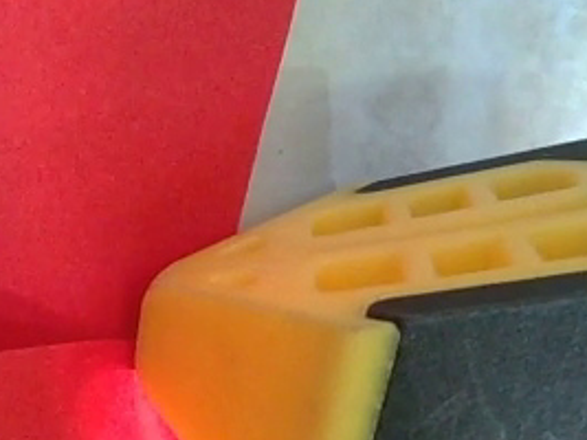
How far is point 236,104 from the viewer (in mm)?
121

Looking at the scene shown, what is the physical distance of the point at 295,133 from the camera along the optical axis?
0.437 ft

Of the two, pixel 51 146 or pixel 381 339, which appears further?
pixel 51 146

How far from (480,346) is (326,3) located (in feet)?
0.227

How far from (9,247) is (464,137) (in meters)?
0.100

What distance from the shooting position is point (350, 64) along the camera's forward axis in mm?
140

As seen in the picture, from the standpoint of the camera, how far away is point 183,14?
110mm

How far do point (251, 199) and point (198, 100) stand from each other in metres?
0.020

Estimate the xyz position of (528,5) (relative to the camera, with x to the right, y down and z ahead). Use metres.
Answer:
(0.044, -0.041, 0.178)

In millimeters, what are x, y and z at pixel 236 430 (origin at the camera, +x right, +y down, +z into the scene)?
(-6, 23, 93)

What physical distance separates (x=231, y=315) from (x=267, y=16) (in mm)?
47

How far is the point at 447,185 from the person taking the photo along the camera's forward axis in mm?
125

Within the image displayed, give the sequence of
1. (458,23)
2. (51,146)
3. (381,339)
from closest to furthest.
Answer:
(381,339), (51,146), (458,23)

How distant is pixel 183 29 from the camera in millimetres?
110

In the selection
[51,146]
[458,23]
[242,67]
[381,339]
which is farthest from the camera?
[458,23]

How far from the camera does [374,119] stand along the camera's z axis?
148 mm

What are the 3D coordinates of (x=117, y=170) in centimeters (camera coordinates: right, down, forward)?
(-2.2, -0.6, 10.7)

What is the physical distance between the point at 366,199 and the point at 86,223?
41 millimetres

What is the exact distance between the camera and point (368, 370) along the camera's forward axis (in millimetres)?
79

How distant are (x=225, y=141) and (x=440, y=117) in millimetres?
56

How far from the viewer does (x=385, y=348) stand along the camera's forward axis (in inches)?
3.11

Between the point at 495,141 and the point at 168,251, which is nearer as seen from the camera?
the point at 168,251

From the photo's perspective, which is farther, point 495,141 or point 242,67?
point 495,141
